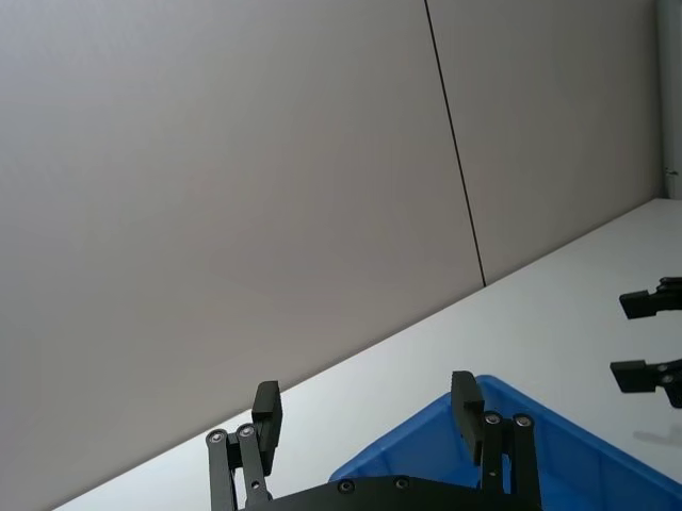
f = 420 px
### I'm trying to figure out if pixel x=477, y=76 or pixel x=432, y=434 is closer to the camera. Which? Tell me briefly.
Between pixel x=432, y=434 and pixel x=477, y=76, the nearer to the camera turns out to be pixel x=432, y=434.

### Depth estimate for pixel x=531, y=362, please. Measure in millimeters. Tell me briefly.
Measured from the camera, pixel x=531, y=362 is 489 mm away.

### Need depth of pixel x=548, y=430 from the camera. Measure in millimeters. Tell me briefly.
Pixel x=548, y=430 is at a depth of 333 mm.

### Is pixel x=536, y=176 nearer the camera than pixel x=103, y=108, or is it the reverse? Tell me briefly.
Between pixel x=536, y=176 and pixel x=103, y=108, the one more in the foreground is pixel x=103, y=108.

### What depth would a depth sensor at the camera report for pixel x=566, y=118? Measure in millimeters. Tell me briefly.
Pixel x=566, y=118 sits 673 mm from the camera.

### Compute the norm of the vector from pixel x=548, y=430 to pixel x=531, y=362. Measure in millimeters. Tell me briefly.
In the real scene, pixel x=548, y=430 and pixel x=531, y=362 are separated by 166 mm, point to point.

